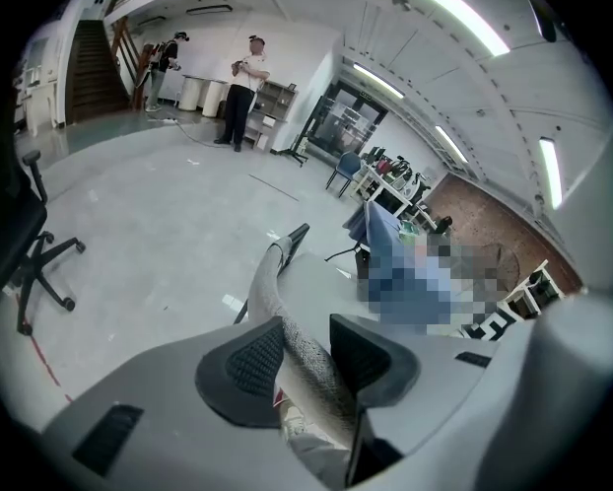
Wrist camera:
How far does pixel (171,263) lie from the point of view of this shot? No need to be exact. 0.7 metres.
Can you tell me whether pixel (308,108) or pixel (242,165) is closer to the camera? Pixel (242,165).
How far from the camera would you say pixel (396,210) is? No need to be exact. 2.1 metres.
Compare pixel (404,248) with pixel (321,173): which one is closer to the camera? Pixel (404,248).
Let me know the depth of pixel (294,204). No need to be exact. 1.7 metres.
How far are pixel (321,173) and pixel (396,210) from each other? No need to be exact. 2.0 metres.
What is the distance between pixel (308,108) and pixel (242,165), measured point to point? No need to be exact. 2.4 metres.
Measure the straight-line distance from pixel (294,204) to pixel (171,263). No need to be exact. 1.4 metres.
